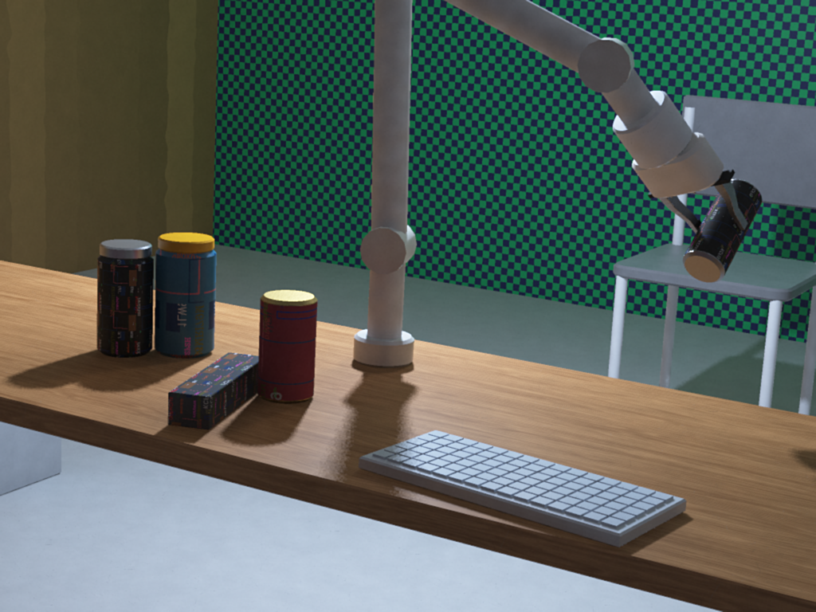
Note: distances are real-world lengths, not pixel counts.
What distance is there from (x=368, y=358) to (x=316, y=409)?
203 mm

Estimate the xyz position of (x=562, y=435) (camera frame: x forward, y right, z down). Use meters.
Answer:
(1.650, 0.172, 0.144)

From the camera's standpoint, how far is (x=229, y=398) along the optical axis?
1.66 meters

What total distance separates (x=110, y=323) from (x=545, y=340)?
2979mm

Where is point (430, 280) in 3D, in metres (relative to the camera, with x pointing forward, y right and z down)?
(5.560, 0.085, -0.097)

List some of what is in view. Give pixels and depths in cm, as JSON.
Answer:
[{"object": "can", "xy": [287, 347], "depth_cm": 169.4}, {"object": "box", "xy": [213, 392], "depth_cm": 161.1}]

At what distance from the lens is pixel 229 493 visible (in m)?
3.21

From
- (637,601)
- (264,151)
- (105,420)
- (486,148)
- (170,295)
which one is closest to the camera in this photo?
(105,420)

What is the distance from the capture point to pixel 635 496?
141.7 centimetres

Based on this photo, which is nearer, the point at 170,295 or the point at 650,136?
the point at 650,136

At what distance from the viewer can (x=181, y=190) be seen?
5819mm

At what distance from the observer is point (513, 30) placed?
172.0cm

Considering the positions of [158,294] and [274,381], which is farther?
[158,294]

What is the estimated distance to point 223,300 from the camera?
505.4cm

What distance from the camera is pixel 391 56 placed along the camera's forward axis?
5.962ft

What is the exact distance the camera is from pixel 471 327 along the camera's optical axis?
4853mm

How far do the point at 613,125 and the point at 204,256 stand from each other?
53.6 cm

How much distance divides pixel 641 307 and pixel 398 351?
336.9cm
